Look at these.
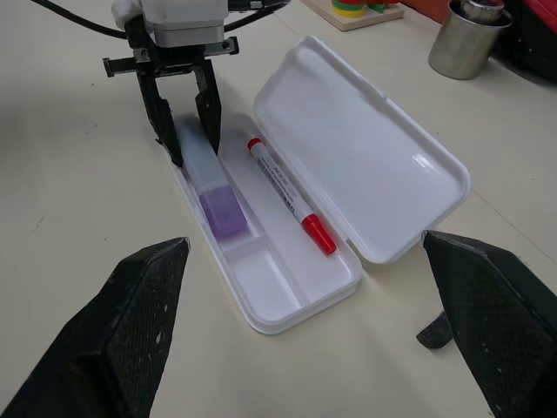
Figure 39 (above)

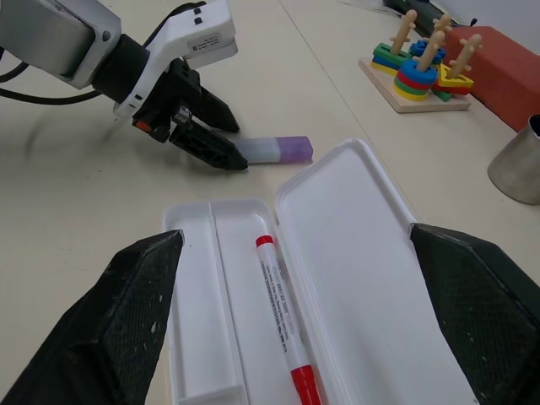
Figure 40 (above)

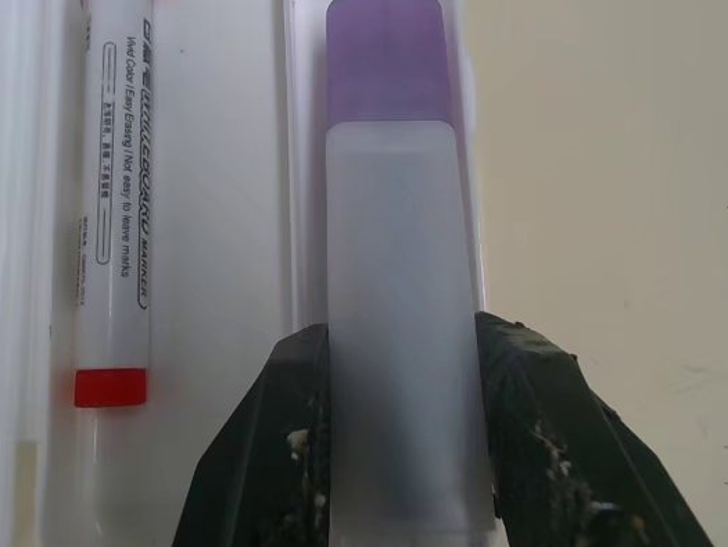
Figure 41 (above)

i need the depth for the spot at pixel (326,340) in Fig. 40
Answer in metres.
0.213 metres
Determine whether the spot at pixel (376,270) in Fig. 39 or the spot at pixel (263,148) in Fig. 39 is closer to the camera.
The spot at pixel (376,270) in Fig. 39
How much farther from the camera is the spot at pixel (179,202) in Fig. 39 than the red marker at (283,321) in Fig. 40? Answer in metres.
0.056 metres
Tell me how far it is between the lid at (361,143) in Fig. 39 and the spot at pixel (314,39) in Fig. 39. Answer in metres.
0.103 metres
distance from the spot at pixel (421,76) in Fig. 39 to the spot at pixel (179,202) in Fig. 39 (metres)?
0.359 metres
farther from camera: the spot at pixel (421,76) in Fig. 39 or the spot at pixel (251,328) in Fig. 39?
The spot at pixel (421,76) in Fig. 39
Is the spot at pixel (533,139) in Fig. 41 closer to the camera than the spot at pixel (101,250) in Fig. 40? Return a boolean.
True
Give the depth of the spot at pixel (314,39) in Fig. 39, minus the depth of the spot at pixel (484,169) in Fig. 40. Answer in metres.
-0.116 metres
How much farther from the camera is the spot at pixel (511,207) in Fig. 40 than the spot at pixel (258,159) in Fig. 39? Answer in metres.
0.068 metres
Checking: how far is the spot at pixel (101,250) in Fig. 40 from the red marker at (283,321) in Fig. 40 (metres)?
0.140 metres
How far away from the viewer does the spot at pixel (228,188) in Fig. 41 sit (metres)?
0.126 metres
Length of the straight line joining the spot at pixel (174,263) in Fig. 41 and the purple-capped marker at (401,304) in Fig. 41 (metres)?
0.060 metres
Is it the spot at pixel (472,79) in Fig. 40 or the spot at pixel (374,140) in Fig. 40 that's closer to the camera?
The spot at pixel (374,140) in Fig. 40
